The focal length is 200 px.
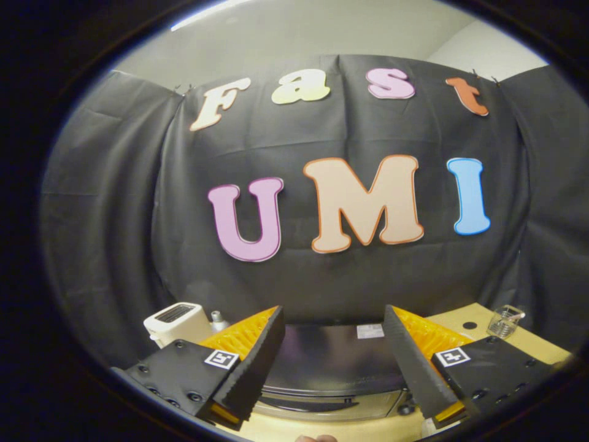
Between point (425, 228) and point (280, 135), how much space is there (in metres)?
0.610

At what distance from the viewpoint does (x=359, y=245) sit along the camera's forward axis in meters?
0.596

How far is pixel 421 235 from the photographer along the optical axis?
552mm

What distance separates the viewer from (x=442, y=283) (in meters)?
0.533

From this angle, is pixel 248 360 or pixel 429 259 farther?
pixel 429 259

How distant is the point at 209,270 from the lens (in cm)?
71.4

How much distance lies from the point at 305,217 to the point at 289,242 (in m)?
0.108

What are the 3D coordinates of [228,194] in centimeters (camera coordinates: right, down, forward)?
(-23.9, -10.8, 68.9)

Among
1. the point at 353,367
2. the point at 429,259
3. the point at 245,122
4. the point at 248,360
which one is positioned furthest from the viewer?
the point at 245,122

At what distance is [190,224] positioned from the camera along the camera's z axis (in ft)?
2.395

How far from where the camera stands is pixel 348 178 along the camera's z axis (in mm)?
595

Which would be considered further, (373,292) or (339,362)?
(373,292)

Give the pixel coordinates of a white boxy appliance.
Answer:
[177, 321]

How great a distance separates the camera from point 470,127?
490mm

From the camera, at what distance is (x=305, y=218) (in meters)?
0.630

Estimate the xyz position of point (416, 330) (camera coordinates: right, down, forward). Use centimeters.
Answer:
(6.6, 7.3, 8.3)

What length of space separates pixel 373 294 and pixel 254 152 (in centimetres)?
68.8

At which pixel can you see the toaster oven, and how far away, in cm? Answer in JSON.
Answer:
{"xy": [334, 365], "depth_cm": 34.8}

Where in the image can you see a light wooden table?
(531, 343)

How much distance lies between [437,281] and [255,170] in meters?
0.775
